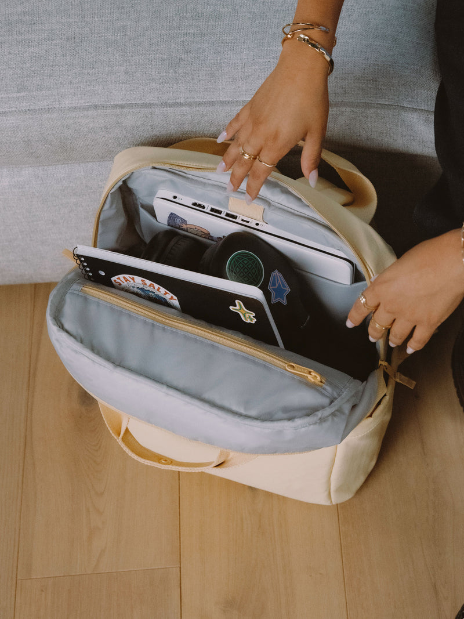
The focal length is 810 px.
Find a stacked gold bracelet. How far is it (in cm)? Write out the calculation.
Position in the image: (310, 40)
Edge pixels: (287, 24), (333, 60)
Size in the image = √((333 - 287)² + (60 - 24)²) = 58 px
True size ≈ 5.9 cm
Distance from the camera = focal length × true size / size in the image = 810 × 5.9 / 58 = 82.4 cm
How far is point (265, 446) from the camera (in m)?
0.873
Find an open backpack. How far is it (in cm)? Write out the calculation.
Position in the image: (232, 369)
Edge pixels: (107, 183), (359, 485)
Size in the image = √((359 - 107)² + (485 - 183)²) = 393 px
True size ≈ 44.2 cm
Distance from the camera = focal length × true size / size in the image = 810 × 44.2 / 393 = 91.1 cm
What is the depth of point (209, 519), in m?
1.099
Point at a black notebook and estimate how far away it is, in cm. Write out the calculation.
Position in the image: (183, 292)
Edge pixels: (73, 252), (276, 326)
Size in the image = √((276 - 73)² + (326 - 252)²) = 216 px
True size ≈ 24.2 cm
Distance from the camera = focal length × true size / size in the image = 810 × 24.2 / 216 = 90.8 cm
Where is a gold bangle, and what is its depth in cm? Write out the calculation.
Position in the image: (304, 28)
Edge pixels: (282, 29), (336, 36)
Size in the image = √((336 - 282)² + (36 - 29)²) = 54 px
True size ≈ 5.5 cm
Distance from the camera = focal length × true size / size in the image = 810 × 5.5 / 54 = 82.5 cm
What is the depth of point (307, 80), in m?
0.827
